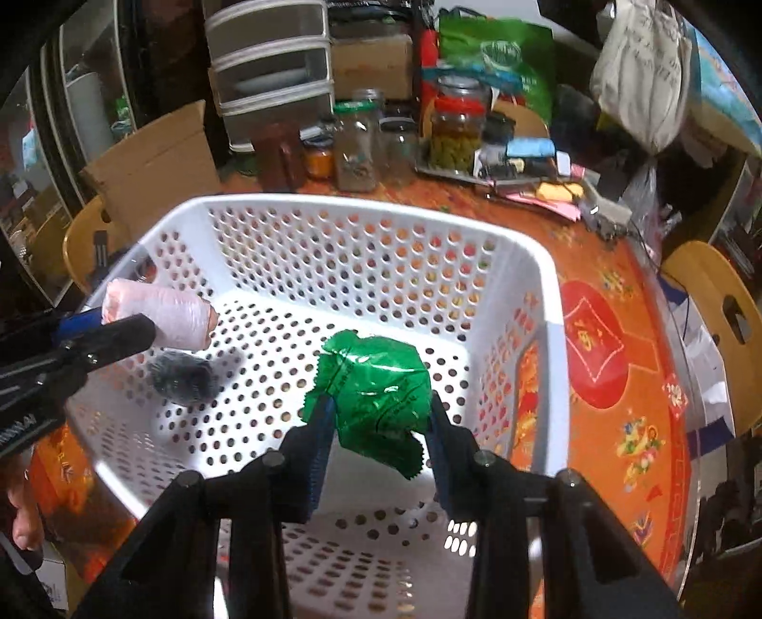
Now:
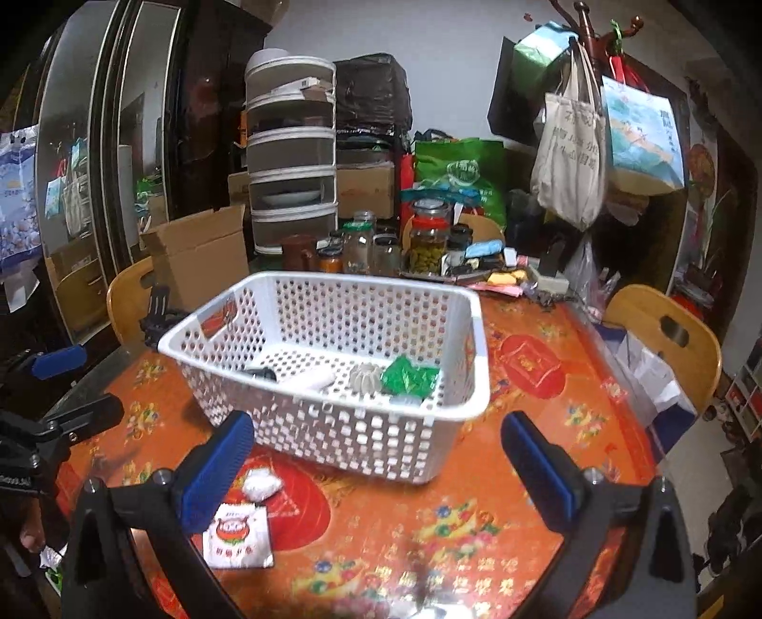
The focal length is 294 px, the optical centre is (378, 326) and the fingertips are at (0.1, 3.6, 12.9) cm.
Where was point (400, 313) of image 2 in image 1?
[405, 262]
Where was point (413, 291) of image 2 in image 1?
[429, 227]
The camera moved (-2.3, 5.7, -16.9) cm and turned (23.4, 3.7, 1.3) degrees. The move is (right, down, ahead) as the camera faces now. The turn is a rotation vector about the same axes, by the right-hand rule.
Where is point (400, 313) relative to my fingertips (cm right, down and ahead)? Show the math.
Match in image 1: (405, 262)
Lens distortion: small
With the camera's turn undone = (405, 262) rotated by (-23.4, -3.7, -1.3) degrees = (386, 383)
Parallax in y = 383 − 313 = 70 px
Pixels from centre = 383 − 326 = 57 px
Depth = (focal length × move down − pixels from centre × move ahead) / parallax = (294 × 5.7 − 57 × (-16.9)) / 70 = (1675.8 − (-963.3)) / 70 = 2639.1 / 70 = 37.7 cm
Right of the camera = (x − centre x) × depth / focal length = (400 − 378) × 37.7 / 294 = 2.8 cm
Down from the camera = (y − centre y) × depth / focal length = (313 − 326) × 37.7 / 294 = -1.7 cm
Offset = (right, down, depth) − fingertips = (2.8, -1.7, 37.7) − (0.1, 3.6, 12.9) = (2.7, -5.3, 24.8) cm
Between the fingers? no
